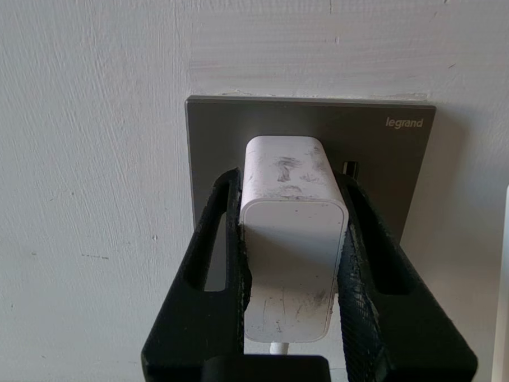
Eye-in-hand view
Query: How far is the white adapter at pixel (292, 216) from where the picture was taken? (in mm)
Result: That's 96mm.
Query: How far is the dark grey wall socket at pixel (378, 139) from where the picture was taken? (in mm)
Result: That's 134mm.
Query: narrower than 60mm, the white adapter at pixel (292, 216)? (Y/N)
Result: Y
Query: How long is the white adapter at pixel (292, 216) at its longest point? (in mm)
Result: Best guess, 69mm.
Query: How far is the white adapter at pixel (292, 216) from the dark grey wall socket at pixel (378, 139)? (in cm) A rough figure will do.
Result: roughly 6cm
